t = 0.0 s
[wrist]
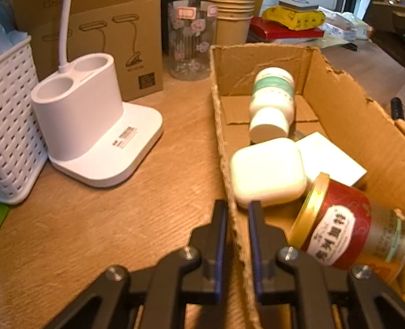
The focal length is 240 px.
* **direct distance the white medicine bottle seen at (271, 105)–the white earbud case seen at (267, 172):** 7.2 cm.
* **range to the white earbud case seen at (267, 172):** 15.0 cm.
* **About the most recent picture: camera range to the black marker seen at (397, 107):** 24.0 cm.
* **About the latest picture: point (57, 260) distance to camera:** 13.7 cm.
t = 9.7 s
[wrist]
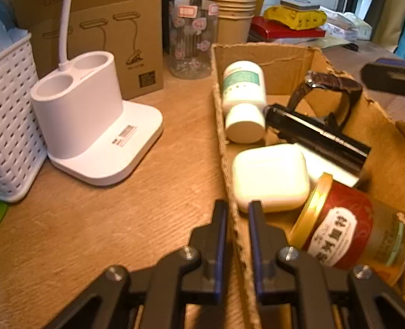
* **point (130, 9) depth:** 19.8 cm.
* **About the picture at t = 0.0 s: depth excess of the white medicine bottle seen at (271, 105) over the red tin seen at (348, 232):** 10.1 cm.
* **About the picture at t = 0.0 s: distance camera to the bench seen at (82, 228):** 15.6 cm.
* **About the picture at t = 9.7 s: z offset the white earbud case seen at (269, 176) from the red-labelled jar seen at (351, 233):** 5.9 cm.
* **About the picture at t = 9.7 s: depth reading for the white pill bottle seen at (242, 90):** 19.6 cm.
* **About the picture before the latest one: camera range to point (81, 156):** 18.9 cm.
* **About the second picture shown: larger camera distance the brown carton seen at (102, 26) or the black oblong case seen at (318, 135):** The brown carton.
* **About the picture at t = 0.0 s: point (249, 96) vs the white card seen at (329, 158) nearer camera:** The white card seen at (329, 158).
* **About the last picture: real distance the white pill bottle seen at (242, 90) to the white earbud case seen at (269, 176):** 8.7 cm.
